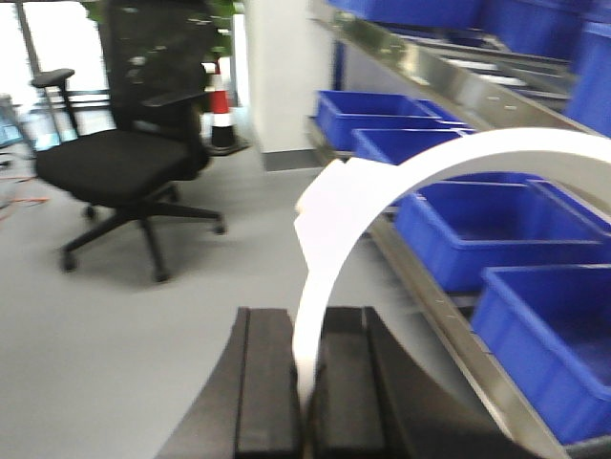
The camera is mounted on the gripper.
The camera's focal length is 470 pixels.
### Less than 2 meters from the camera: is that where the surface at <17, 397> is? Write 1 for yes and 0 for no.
1

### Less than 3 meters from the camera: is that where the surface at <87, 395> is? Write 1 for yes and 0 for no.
1

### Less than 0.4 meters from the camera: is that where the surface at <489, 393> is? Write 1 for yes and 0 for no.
0

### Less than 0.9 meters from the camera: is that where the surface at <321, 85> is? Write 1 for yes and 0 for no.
0

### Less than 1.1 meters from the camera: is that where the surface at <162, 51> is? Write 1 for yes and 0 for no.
0

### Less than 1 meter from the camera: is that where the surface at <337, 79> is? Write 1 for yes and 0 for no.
0

